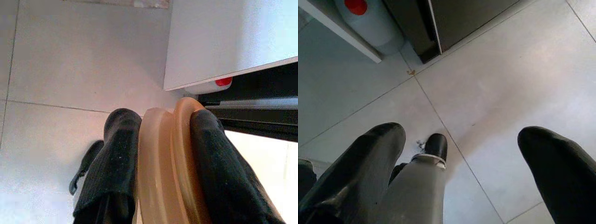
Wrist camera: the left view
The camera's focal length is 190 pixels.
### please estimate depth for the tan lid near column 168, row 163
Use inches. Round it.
3 inches

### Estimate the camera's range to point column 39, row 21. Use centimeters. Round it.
59 centimeters

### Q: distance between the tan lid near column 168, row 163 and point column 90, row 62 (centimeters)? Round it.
61 centimeters

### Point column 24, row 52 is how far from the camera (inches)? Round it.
23 inches

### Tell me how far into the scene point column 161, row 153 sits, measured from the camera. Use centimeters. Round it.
7 centimeters

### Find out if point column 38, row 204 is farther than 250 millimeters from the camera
yes

